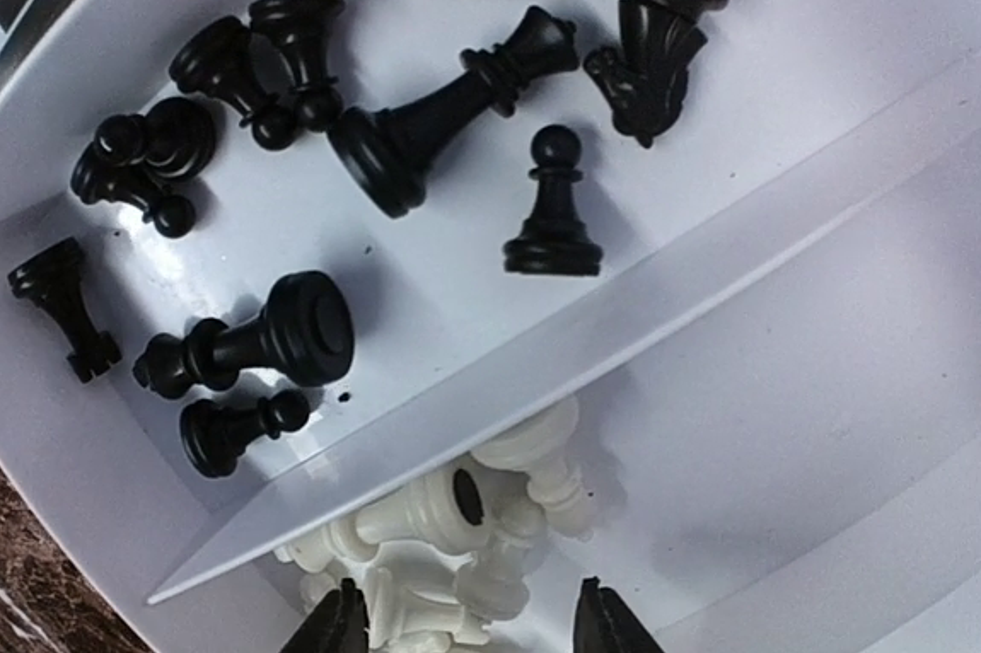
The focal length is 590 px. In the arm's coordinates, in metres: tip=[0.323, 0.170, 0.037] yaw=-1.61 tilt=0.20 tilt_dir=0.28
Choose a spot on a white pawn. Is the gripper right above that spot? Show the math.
White pawn: at (490, 587)
Going straight down, the gripper lands at: (474, 582)
Offset right in the image: about 0.003 m
Offset up in the image: about -0.002 m
Image right, in the arm's axes = (cos(yaw), sin(yaw)) = (cos(-1.61), sin(-1.61)) = (-0.039, -0.999)
Image up, in the arm's axes = (-sin(yaw), cos(yaw)) = (0.999, -0.039)
Move = offset right * image right + offset up * image up = 0.003 * (-0.039, -0.999) + (-0.002) * (0.999, -0.039) = (-0.002, -0.003) m
Goal = tip + move = (0.323, 0.170) + (-0.002, -0.003) = (0.321, 0.167) m
Distance to move = sqrt((-0.002)^2 + (-0.003)^2) = 0.004 m
Lined up (within 0.02 m)? 0.004 < 0.02, so yes
